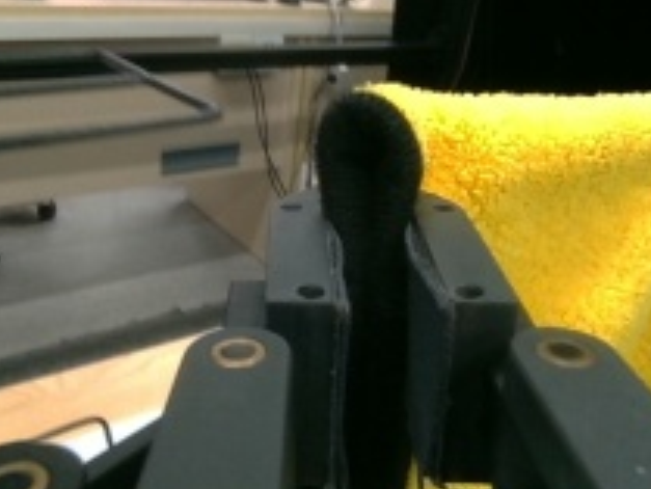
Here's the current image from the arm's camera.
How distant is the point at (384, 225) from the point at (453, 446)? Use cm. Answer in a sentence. The distance separating the point at (453, 446) and the point at (384, 225) is roughly 2.7 centimetres.
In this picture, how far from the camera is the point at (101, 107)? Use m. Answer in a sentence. From the viewpoint of this photo, the point at (101, 107) is 1.430 metres away.
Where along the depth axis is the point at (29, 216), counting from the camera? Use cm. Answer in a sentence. The z-distance from the camera to the point at (29, 216) is 203.8 centimetres.
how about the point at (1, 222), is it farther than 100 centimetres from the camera yes
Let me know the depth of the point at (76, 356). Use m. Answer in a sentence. The distance from the camera to the point at (76, 356) is 1.486 metres.
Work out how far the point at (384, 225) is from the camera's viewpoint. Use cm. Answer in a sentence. Measured from the camera, the point at (384, 225) is 8.6 centimetres away.
